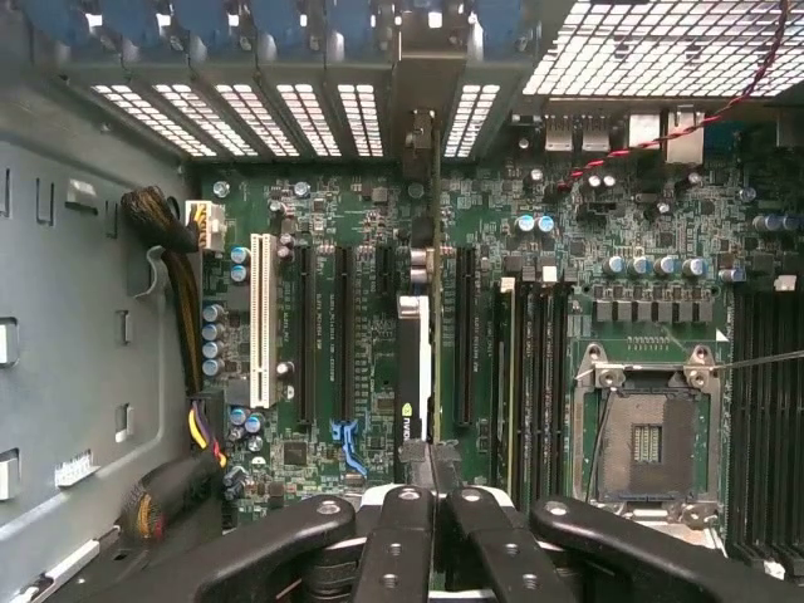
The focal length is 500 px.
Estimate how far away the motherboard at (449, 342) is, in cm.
25.6
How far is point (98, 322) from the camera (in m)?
0.183
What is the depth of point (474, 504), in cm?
10.9
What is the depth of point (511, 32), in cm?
13.8
